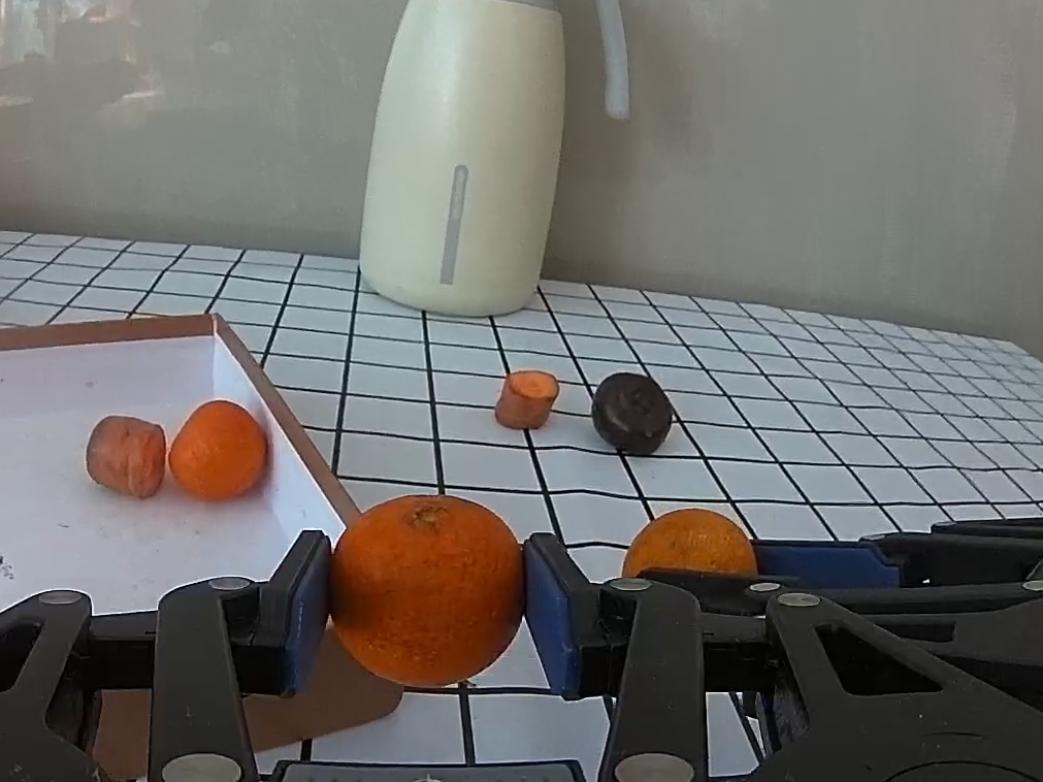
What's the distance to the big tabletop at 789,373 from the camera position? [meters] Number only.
0.507
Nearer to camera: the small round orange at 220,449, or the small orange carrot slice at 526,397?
small round orange
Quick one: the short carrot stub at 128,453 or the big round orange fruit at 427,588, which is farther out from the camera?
short carrot stub
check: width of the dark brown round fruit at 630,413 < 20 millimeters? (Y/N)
N
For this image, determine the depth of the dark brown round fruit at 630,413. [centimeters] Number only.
37.1
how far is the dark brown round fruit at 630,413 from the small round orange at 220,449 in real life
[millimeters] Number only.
199
